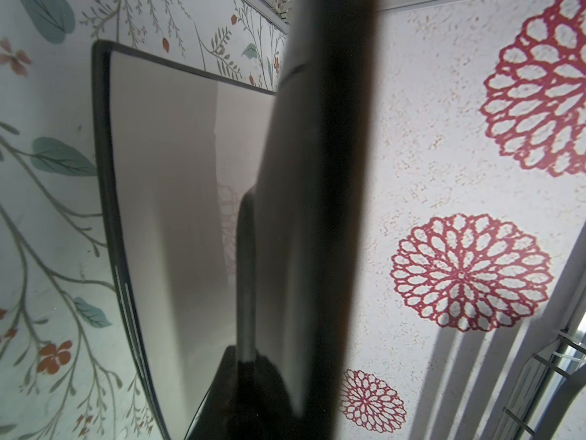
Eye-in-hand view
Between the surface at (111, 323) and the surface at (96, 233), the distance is 5.4 centimeters.
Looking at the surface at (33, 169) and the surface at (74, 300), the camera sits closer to the surface at (33, 169).
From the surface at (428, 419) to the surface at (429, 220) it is 42.4 centimeters.
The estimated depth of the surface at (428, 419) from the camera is 58.1 centimeters.
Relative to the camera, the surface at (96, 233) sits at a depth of 11.9 centimeters.
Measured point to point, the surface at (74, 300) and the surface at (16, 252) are 3.6 centimeters apart.
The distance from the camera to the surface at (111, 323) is 13.3 centimeters.
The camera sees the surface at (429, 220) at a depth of 45.4 centimeters.
